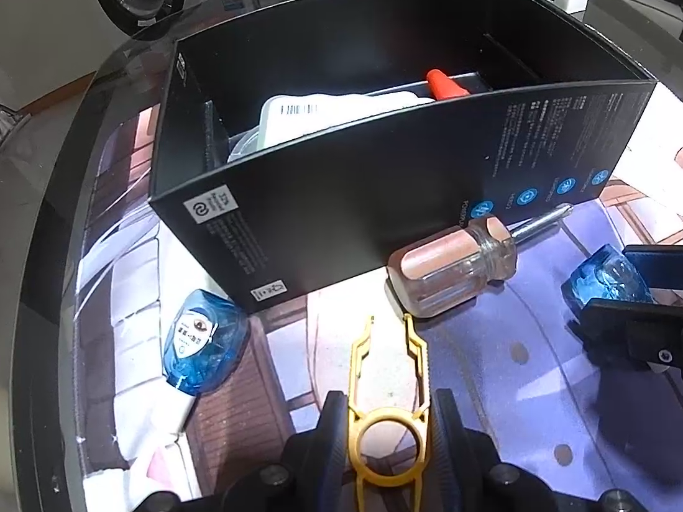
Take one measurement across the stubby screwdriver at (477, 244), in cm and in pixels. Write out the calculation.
Actual span: about 2.3 cm
Edges: (468, 223), (494, 281)
Apparent span = sqrt((494 - 468)^2 + (281 - 223)^2) = 64 px
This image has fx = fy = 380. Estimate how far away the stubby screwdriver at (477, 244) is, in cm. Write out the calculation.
Depth = focal length * actual span / apparent span = 380 * 2.3 / 64 = 13.7 cm
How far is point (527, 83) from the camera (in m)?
0.17
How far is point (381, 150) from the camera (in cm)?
9.3
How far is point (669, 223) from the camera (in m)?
0.16
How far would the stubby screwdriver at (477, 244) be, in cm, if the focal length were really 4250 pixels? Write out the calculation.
Depth = focal length * actual span / apparent span = 4250 * 2.3 / 64 = 152.7 cm
